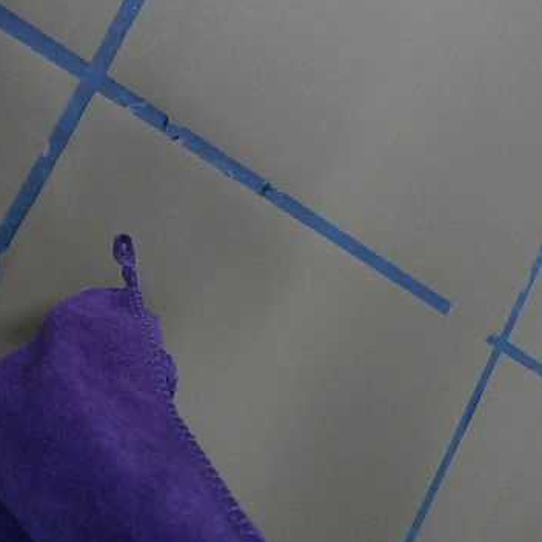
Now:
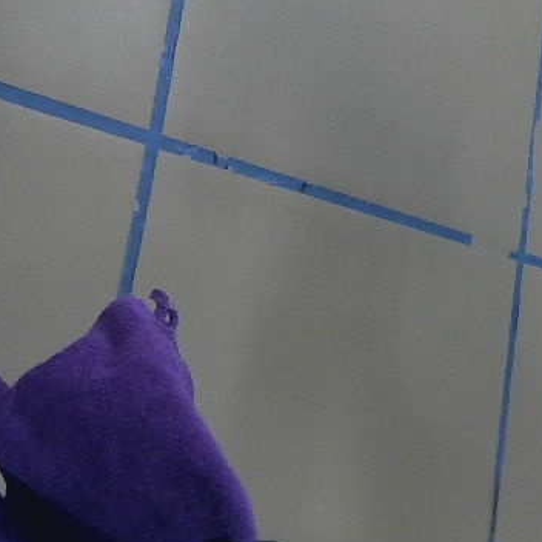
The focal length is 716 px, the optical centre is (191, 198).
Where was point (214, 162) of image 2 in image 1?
[163, 127]
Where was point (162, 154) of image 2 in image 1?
[98, 98]
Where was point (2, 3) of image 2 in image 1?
out of view
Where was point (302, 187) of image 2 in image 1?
[263, 188]
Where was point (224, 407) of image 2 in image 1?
hidden
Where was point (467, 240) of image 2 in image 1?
[443, 308]
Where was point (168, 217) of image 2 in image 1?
[83, 175]
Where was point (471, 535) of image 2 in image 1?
out of view
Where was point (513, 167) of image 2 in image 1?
[524, 241]
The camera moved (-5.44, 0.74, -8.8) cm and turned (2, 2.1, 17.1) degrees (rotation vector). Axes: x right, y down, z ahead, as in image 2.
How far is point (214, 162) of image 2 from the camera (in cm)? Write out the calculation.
Match in image 1: (163, 127)
Lens distortion: small
Without the rotation = (163, 127) rotated by (-2, -2.1, -17.1) degrees = (121, 167)
Disparity in x = 121 − 214 = -93 px
Pixels from centre = 121 − 191 = -70 px
Depth = (focal length × move right − pixels from centre × move ahead) / disparity = (716 × (-5.44) − (-70) × (-8.8)) / (-93) = (-3895.04 − 616) / (-93) = -4511.04 / (-93) = 48.5 cm
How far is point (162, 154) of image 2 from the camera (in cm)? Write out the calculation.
Match in image 1: (98, 98)
Lens distortion: small
Without the rotation = (98, 98) rotated by (-2, -2.1, -17.1) degrees = (50, 158)
Disparity in x = 50 − 162 = -112 px
Pixels from centre = 50 − 191 = -141 px
Depth = (focal length × move right − pixels from centre × move ahead) / disparity = (716 × (-5.44) − (-141) × (-8.8)) / (-112) = (-3895.04 − 1240.8) / (-112) = -5135.84 / (-112) = 45.9 cm
